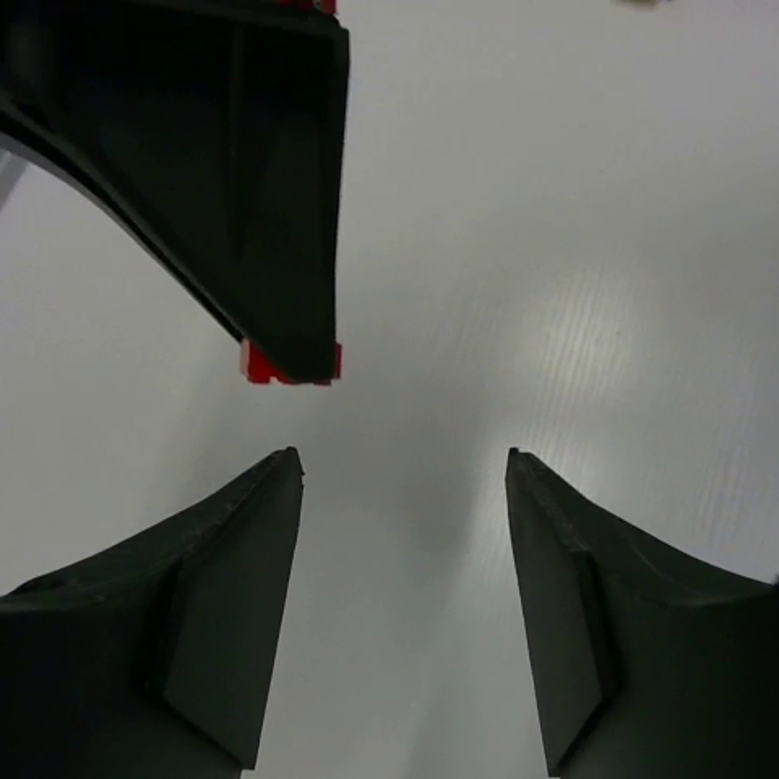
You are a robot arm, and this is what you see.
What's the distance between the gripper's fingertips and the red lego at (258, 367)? 45 millimetres
